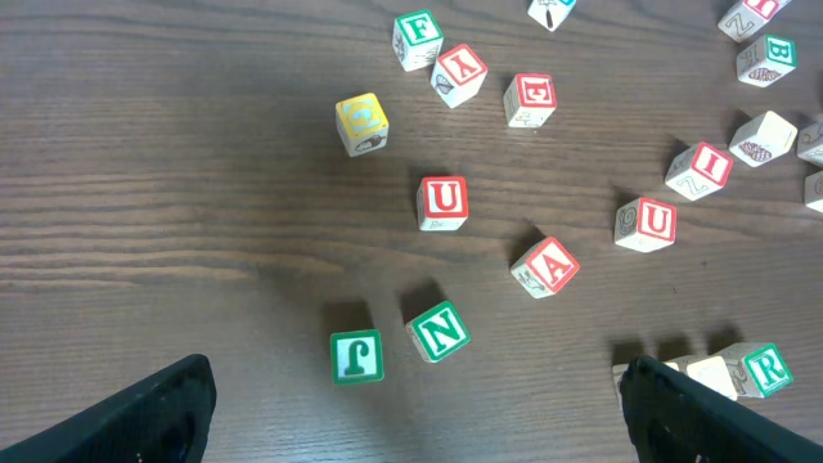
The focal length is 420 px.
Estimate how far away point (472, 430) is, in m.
0.277
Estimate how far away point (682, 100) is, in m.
0.380
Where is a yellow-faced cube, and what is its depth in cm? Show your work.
Location: (361, 116)
Edges: (353, 97), (371, 150)
Apparent size = sqrt((371 - 353)^2 + (150 - 97)^2) = 56 px
Physical size ≈ 3.9 cm
Distance = focal length * physical size / apparent size = 420 * 3.9 / 56 = 29.2 cm
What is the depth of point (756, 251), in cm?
34.7
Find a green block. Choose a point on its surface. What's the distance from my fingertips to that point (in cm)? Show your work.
Where the fingertips would meet: at (410, 380), depth ≈ 9.5 cm
Green block: at (355, 345), depth ≈ 25.3 cm
Forward = object depth - fingertip depth = 25.3 - 9.5 = 15.8 cm
Right of the fingertips ≈ -3.5 cm
Down from the fingertips ≈ 3.5 cm
Distance = sqrt(forward^2 + right^2 + down^2) = sqrt(15.8^2 + (-3.5)^2 + 3.5^2) = 16.6 cm
